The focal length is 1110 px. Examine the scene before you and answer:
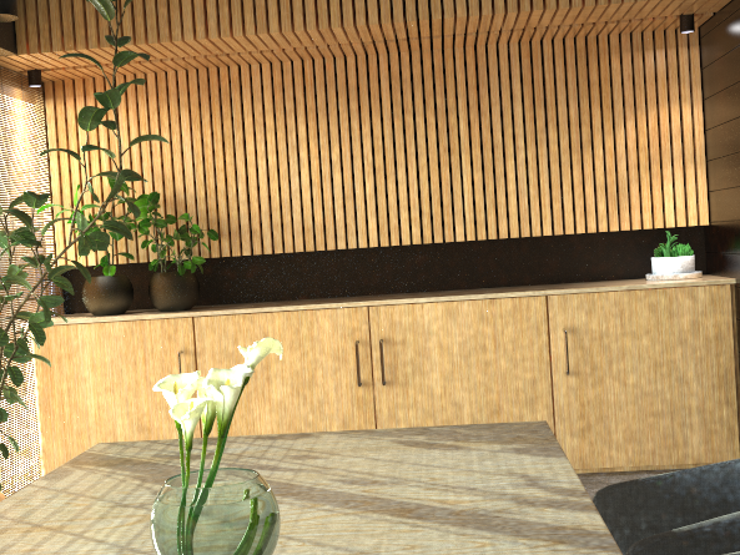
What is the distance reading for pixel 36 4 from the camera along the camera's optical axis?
23.7 feet

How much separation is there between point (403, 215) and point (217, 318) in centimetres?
160

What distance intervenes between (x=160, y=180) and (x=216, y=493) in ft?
20.4

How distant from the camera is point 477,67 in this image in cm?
835

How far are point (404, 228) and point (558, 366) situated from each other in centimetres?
155

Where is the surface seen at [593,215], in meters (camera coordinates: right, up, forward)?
(1.63, 0.46, 8.14)

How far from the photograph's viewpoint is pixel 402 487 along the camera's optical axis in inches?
132

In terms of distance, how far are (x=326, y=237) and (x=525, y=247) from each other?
151cm

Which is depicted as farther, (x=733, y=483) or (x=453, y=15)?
(x=453, y=15)

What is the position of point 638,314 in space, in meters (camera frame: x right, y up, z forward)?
(1.81, -0.25, 7.54)

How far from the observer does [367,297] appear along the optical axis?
819 centimetres

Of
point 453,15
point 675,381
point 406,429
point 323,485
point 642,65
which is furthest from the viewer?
point 642,65

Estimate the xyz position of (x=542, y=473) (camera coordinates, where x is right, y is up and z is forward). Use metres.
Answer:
(0.53, -0.61, 3.44)

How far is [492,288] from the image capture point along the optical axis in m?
8.29

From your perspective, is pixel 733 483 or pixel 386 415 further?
pixel 386 415

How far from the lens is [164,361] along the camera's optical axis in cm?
777

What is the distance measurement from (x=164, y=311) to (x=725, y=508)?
16.9 feet

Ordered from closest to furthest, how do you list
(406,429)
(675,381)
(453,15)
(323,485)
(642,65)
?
(323,485), (406,429), (453,15), (675,381), (642,65)

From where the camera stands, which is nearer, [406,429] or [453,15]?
[406,429]

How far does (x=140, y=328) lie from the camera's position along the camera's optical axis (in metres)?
7.77

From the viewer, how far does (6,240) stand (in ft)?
22.5

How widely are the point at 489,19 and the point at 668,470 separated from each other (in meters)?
3.25

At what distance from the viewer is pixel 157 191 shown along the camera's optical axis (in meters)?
8.34
